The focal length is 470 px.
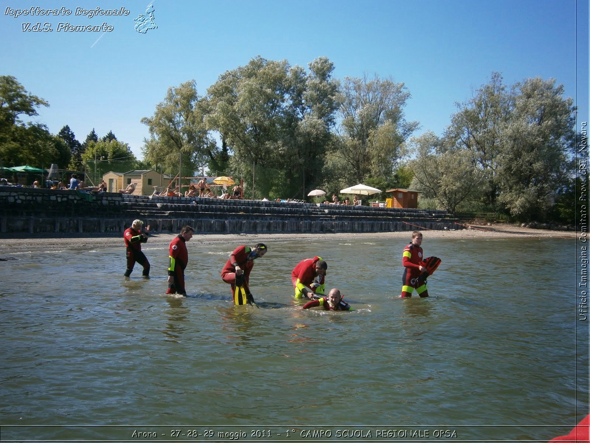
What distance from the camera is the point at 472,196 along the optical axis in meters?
43.7

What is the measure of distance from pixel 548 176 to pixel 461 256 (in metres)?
24.2

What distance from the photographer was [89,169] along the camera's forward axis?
109ft

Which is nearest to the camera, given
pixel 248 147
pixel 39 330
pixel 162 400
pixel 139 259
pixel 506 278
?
pixel 162 400

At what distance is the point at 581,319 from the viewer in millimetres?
9789

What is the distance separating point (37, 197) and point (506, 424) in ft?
66.8

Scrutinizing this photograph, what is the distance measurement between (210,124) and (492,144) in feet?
85.2

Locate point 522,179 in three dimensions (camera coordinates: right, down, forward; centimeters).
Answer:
(1999, -364, 4141)

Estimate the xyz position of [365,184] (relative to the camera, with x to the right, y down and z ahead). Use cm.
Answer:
(683, -357, 4584)

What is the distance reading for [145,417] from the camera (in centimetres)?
489

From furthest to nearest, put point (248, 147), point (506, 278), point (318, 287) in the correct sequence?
point (248, 147), point (506, 278), point (318, 287)

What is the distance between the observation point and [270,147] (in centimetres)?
4153

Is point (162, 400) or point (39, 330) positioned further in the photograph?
point (39, 330)

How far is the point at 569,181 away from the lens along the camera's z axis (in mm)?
40281

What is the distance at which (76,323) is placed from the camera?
26.3 feet

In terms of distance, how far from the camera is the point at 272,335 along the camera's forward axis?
7.70 metres

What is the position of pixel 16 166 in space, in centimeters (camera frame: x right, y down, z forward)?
(-1981, -389, 3353)

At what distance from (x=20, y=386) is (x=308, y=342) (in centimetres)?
388

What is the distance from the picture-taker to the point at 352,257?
62.4 feet

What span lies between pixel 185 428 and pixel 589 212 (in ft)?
72.2

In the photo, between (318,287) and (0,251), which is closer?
(318,287)

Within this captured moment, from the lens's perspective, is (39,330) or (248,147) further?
(248,147)

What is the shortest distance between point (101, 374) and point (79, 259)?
1061cm
